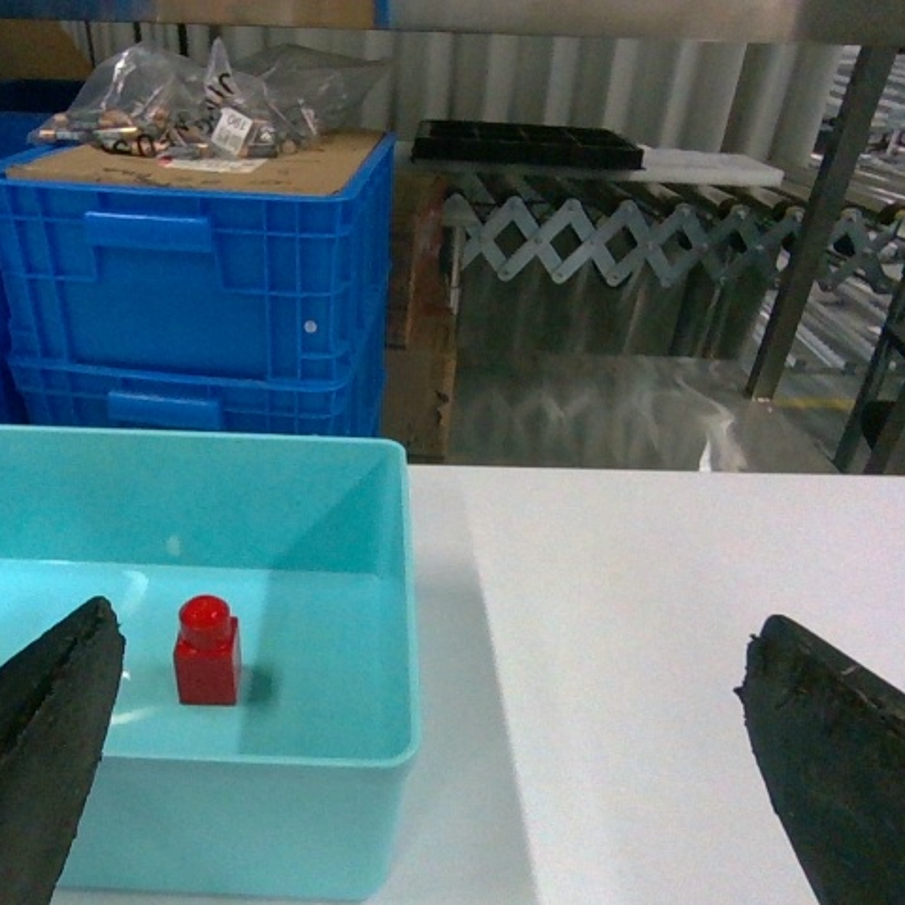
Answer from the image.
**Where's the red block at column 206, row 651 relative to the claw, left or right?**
left

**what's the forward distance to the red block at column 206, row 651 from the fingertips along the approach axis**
0.21 meters

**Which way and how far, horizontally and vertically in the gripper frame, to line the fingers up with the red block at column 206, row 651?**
0.09 meters to the left / 0.20 meters down

